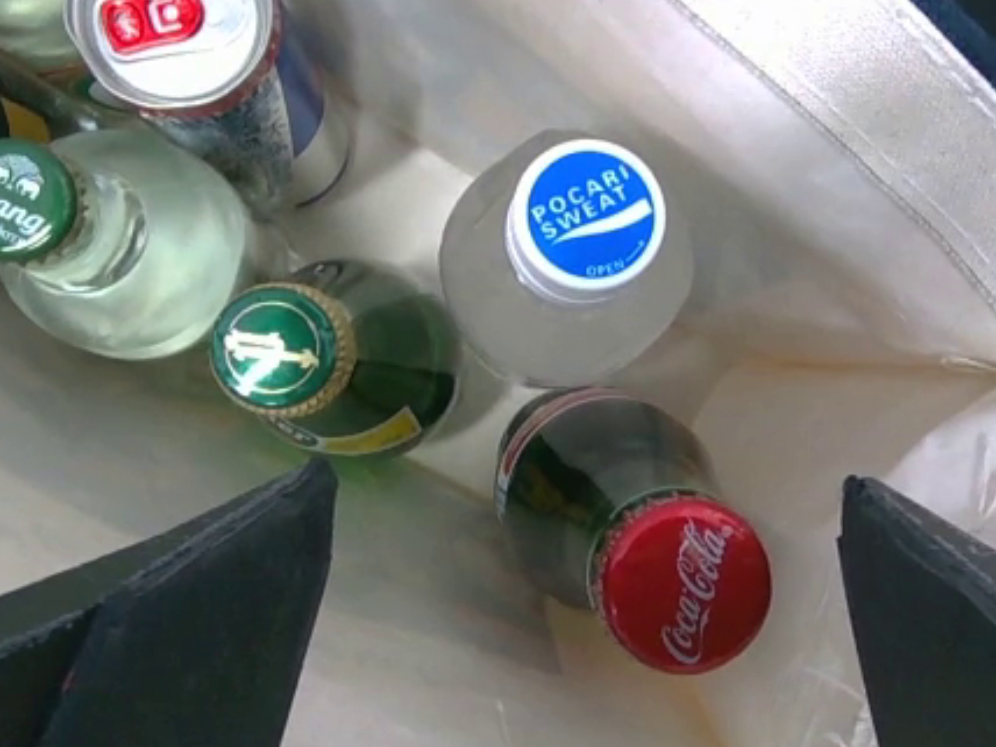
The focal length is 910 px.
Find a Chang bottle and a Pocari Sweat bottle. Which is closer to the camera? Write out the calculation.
Chang bottle: at (8, 198), depth ≈ 19.5 cm
Pocari Sweat bottle: at (582, 222), depth ≈ 17.2 cm
Comparison: 17.2 < 19.5
Closer: Pocari Sweat bottle
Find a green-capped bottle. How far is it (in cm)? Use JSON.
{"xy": [287, 350], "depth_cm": 18.4}
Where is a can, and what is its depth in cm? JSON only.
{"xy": [166, 15], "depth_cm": 23.4}
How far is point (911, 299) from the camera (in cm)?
17.7
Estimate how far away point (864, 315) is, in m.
0.207
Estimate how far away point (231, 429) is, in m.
0.295
